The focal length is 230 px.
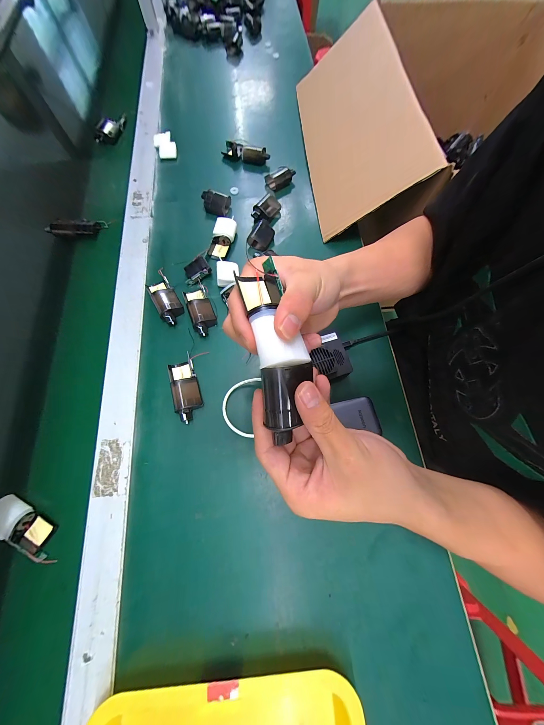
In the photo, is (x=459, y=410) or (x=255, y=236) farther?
(x=255, y=236)

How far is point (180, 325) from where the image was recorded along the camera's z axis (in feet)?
1.24

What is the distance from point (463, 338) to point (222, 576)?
0.39m

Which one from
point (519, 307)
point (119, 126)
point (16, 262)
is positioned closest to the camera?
point (519, 307)

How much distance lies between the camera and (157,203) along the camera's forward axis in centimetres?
45.6

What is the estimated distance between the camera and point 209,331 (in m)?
0.38

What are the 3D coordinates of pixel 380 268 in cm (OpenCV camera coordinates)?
(11.6, -10.1, 25.2)

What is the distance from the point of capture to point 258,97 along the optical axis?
602mm

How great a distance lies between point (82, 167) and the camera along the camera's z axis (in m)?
0.53

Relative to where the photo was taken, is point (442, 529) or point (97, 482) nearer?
point (442, 529)

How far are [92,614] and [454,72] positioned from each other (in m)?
1.25

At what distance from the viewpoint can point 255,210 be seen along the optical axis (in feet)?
1.42

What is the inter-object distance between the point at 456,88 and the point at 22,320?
1.22m

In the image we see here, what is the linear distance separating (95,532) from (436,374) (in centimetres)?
47.3

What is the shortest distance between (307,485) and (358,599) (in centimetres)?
24.6

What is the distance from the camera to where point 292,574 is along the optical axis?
0.930 feet

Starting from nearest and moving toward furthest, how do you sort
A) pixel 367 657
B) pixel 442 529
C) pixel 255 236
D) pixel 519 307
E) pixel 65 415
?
pixel 442 529 → pixel 519 307 → pixel 367 657 → pixel 255 236 → pixel 65 415

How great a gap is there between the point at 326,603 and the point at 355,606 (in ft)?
0.11

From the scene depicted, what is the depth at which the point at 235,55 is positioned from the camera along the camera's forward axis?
0.65 metres

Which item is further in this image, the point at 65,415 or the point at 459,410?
the point at 65,415

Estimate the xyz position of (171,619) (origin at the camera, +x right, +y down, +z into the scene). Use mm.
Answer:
(-113, 290, 264)

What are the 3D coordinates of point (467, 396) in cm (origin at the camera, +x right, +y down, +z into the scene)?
(20.3, 3.5, 24.3)

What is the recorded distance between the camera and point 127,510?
0.30 meters
